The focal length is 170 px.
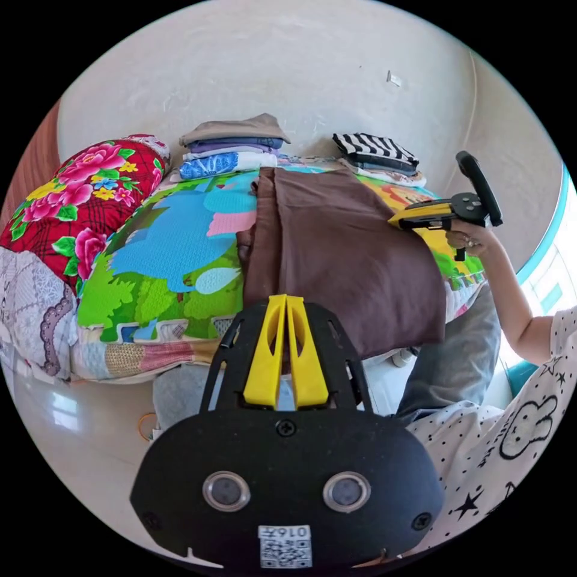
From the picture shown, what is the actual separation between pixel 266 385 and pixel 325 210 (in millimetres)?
426

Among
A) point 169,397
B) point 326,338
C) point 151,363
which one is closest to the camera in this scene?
point 326,338

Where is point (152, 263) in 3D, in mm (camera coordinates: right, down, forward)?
(-287, -61, 276)

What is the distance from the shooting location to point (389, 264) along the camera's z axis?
0.28 meters

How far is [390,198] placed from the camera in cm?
57.2

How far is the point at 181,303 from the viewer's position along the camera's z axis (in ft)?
0.78

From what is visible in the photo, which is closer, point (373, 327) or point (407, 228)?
point (373, 327)

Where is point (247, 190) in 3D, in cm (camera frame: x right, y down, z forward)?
(-15.2, -35.2, 50.4)

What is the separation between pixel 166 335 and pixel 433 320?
475 millimetres

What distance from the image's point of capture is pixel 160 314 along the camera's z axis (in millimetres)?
222

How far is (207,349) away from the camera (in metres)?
0.22

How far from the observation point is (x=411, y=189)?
0.78 meters

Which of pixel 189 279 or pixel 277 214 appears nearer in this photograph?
pixel 189 279

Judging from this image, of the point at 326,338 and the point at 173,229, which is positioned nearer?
the point at 326,338

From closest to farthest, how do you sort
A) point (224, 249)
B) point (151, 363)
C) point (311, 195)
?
point (151, 363)
point (224, 249)
point (311, 195)

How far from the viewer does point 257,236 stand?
12.46 inches

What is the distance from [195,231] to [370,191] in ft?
1.78

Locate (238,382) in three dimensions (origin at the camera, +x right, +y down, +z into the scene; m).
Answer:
(-0.022, 0.038, 0.064)

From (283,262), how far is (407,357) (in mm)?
974

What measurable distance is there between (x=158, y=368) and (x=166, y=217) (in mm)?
423

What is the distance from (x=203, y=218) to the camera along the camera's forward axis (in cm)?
38.0

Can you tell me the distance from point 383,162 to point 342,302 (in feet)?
3.21

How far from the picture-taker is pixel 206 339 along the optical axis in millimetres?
216
